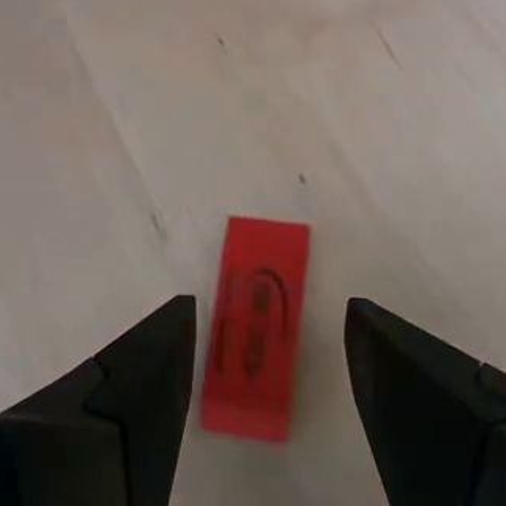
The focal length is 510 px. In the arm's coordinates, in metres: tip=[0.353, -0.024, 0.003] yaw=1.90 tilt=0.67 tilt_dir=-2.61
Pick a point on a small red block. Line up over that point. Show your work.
Small red block: at (258, 302)
Going straight down, the gripper lands at: (271, 322)
Error right in the image ≈ -0.002 m
Error up in the image ≈ 0.005 m
Image right, in the arm's axes = (cos(yaw), sin(yaw)) = (cos(1.90), sin(1.90)) = (-0.323, 0.946)
Image up, in the arm's axes = (-sin(yaw), cos(yaw)) = (-0.946, -0.323)
Move = error right · image right + error up · image up = -0.002 · (-0.323, 0.946) + 0.005 · (-0.946, -0.323) = (-0.004, -0.004) m
Target = tip + move = (0.353, -0.024) + (-0.004, -0.004) = (0.349, -0.028) m
Distance to move = √((-0.004)² + (-0.004)²) = 0.006 m
Lined up before the move (within 0.02 m)? 0.006 < 0.02, so yes
